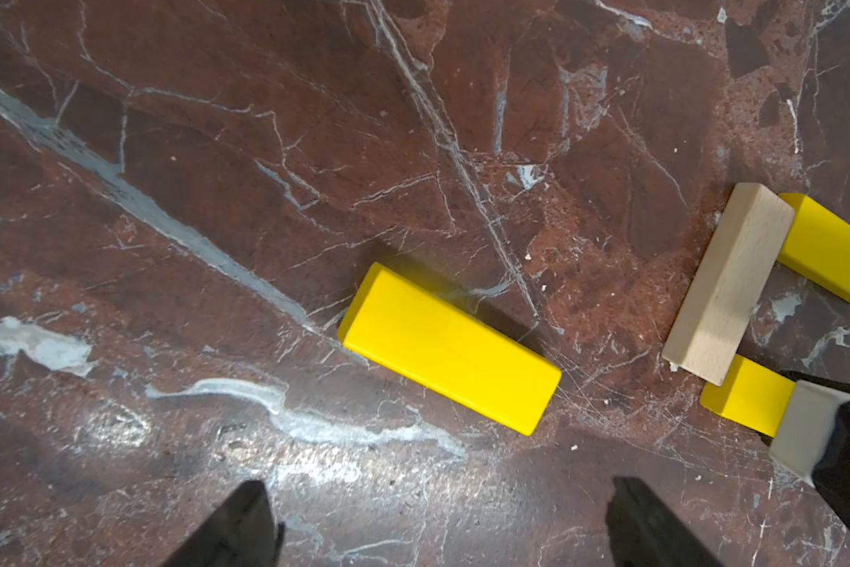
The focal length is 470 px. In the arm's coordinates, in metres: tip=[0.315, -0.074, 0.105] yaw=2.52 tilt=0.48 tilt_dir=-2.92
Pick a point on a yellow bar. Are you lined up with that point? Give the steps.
Yellow bar: at (404, 330)
Going straight down, the gripper lands at: (369, 362)
Offset right in the picture ≈ 0.013 m
Offset up in the picture ≈ 0.011 m
Picture right, in the arm's axes = (cos(yaw), sin(yaw)) = (cos(2.52), sin(2.52)) = (-0.813, 0.582)
Picture up, in the arm's axes = (-sin(yaw), cos(yaw)) = (-0.582, -0.813)
Move = offset right · picture right + offset up · picture up = 0.013 · (-0.813, 0.582) + 0.011 · (-0.582, -0.813) = (-0.017, -0.001) m
Goal = tip + move = (0.315, -0.074) + (-0.017, -0.001) = (0.298, -0.075) m
Distance to move = √((-0.017)² + (-0.001)²) = 0.017 m
Lined up (within 0.02 m)? 0.017 < 0.02, so yes
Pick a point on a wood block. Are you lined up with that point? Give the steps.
Wood block: at (746, 243)
Going straight down, the gripper lands at: (369, 362)
Offset right in the picture ≈ 0.180 m
Offset up in the picture ≈ 0.034 m
Picture right, in the arm's axes = (cos(yaw), sin(yaw)) = (cos(2.52), sin(2.52)) = (-0.813, 0.582)
Picture up, in the arm's axes = (-sin(yaw), cos(yaw)) = (-0.582, -0.813)
Move = offset right · picture right + offset up · picture up = 0.180 · (-0.813, 0.582) + 0.034 · (-0.582, -0.813) = (-0.166, 0.077) m
Goal = tip + move = (0.315, -0.074) + (-0.166, 0.077) = (0.149, 0.003) m
Distance to move = √((-0.166)² + 0.077²) = 0.183 m
Lined up (within 0.02 m)? 0.183 ≥ 0.02, so no
